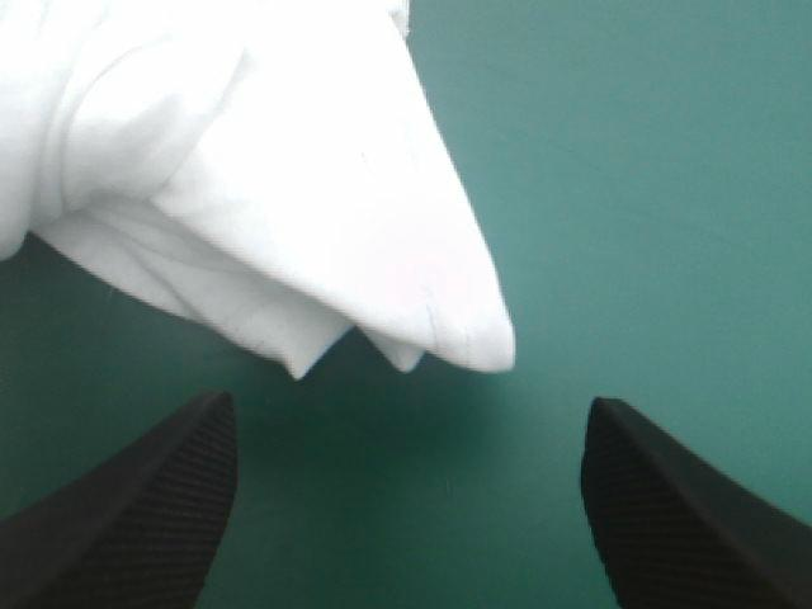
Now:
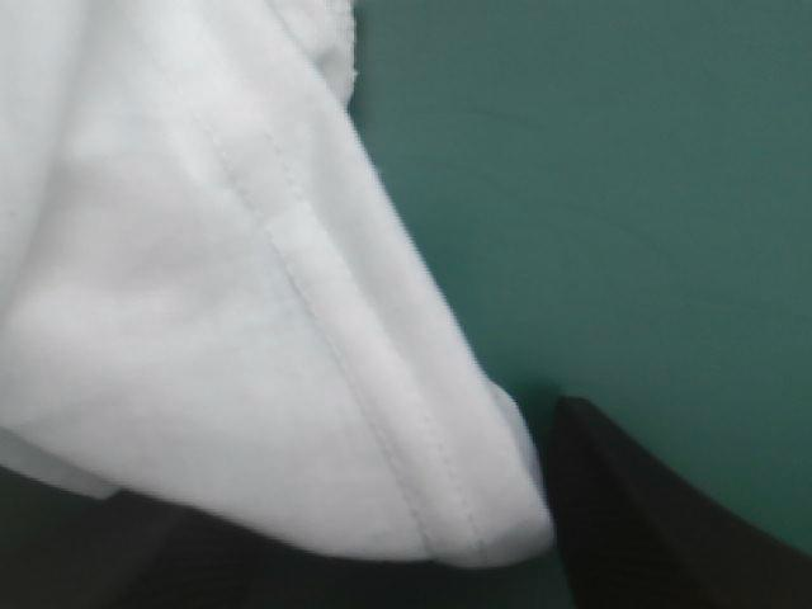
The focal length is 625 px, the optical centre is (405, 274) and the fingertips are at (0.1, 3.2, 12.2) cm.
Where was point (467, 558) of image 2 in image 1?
[457, 348]
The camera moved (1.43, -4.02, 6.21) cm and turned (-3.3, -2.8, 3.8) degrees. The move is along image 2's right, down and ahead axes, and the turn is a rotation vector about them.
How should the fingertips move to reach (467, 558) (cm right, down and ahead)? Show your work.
In image 1: (457, 348)
Lens distortion: small
Without the rotation = (457, 348) rotated by (3.3, 2.8, -3.8) degrees = (491, 307)
Disparity in y = 307 − 558 = -251 px
Pixels from centre = 307 − 274 = 33 px
Depth = (focal length × move down − pixels from centre × move ahead) ÷ disparity = (625 × (-4.02) − 33 × 6.21) ÷ (-251) = (-2512.5 − 204.93) ÷ (-251) = -2717.43 ÷ (-251) = 10.8 cm
Right of the camera = (x − centre x) × depth ÷ focal length = (467 − 405) × 10.8 ÷ 625 = 1.1 cm
Down from the camera = (y − centre y) × depth ÷ focal length = (558 − 274) × 10.8 ÷ 625 = 4.9 cm
Offset = (right, down, depth) − fingertips = (1.1, 4.9, 10.8) − (0.1, 3.2, 12.2) = (1.0, 1.7, -1.4) cm
Between the fingers? maybe
